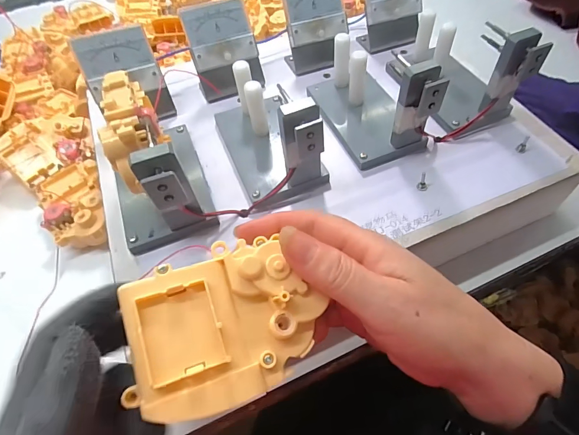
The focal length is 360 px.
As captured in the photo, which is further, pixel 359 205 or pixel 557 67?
pixel 557 67

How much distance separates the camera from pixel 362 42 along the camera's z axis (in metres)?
0.43

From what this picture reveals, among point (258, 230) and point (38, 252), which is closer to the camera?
point (258, 230)

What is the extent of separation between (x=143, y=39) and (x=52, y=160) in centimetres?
17.7

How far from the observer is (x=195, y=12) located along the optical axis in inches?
13.71

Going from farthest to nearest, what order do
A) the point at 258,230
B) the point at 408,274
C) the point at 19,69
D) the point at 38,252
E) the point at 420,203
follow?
1. the point at 19,69
2. the point at 38,252
3. the point at 420,203
4. the point at 258,230
5. the point at 408,274

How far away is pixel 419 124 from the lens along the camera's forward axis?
0.30m

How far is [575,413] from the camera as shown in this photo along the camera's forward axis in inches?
6.83

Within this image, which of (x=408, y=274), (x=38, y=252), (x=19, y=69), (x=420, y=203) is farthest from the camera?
(x=19, y=69)

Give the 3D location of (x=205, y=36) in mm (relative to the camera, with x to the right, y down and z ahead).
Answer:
(-80, -175, 357)

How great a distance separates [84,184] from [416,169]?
326 millimetres

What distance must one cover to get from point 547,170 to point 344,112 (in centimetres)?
18.9

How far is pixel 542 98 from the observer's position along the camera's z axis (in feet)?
1.41

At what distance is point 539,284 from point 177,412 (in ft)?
3.46

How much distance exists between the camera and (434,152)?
1.059ft

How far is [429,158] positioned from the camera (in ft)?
1.04

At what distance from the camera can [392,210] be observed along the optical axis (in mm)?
290

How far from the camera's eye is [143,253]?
0.29 m

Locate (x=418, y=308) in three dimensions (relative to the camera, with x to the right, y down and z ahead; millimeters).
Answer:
(62, 43, 170)

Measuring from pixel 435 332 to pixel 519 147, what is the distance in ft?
0.77

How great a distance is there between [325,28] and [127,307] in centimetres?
34.0

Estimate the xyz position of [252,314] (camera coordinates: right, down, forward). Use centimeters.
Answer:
(-1.8, 4.9, 18.5)

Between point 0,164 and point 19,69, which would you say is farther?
point 19,69
